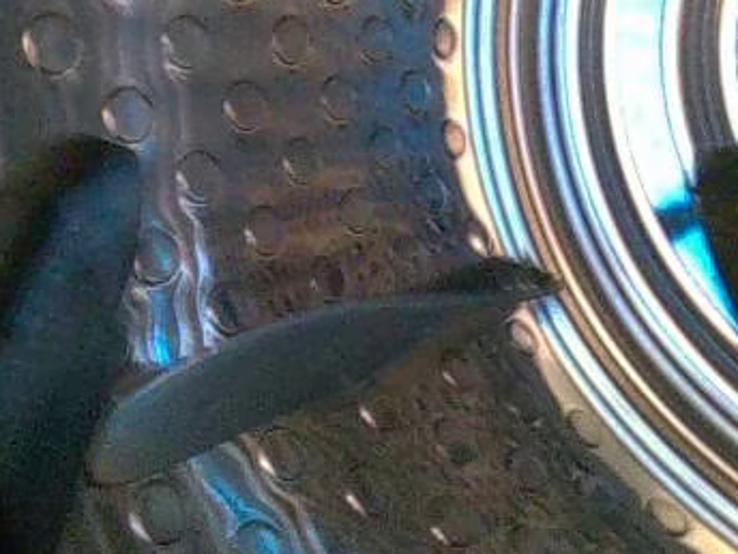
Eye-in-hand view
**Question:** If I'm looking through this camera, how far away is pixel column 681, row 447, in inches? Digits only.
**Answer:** 19.3

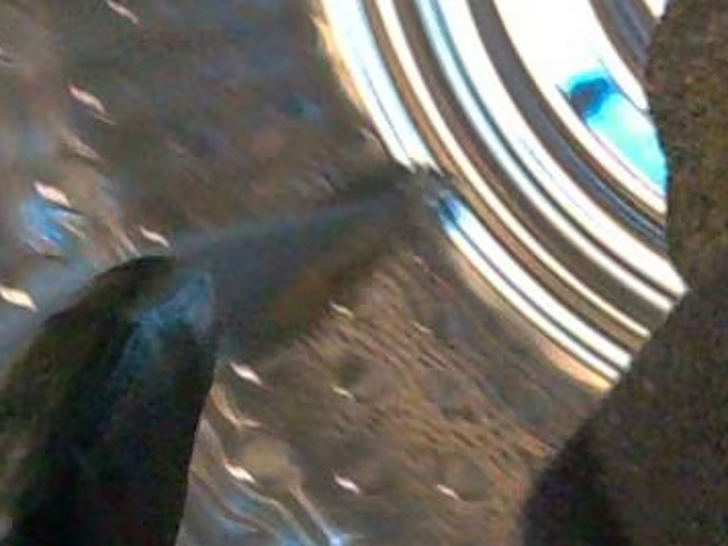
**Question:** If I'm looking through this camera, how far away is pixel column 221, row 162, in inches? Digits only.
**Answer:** 15.2

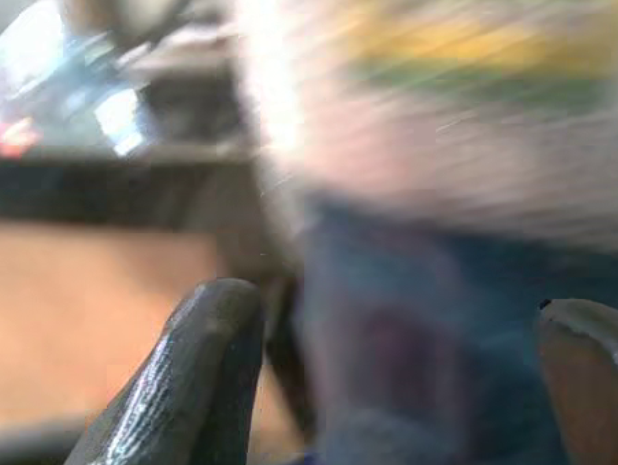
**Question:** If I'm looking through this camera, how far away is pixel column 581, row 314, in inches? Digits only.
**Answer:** 3.3

